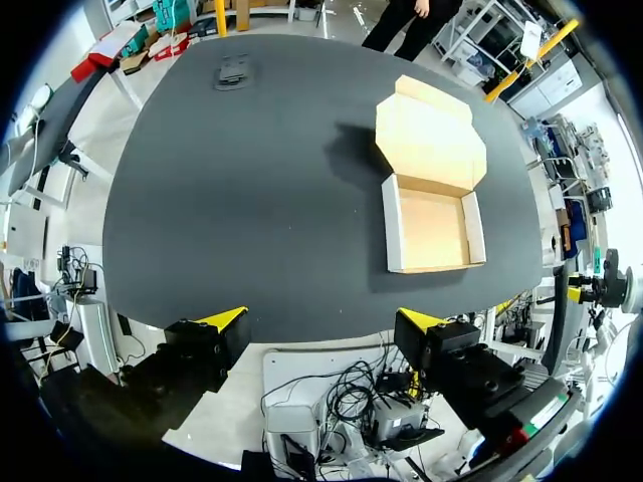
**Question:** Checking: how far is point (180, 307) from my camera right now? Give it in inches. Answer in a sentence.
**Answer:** Relative to the camera, point (180, 307) sits at a depth of 9.5 inches.

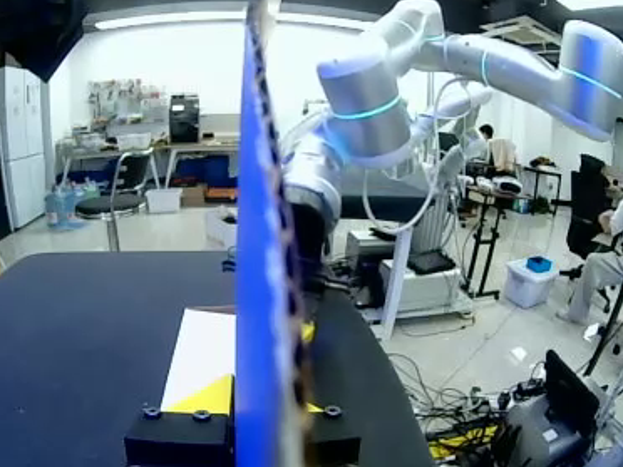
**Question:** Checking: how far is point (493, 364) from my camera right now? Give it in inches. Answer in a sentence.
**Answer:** Relative to the camera, point (493, 364) sits at a depth of 61.3 inches.

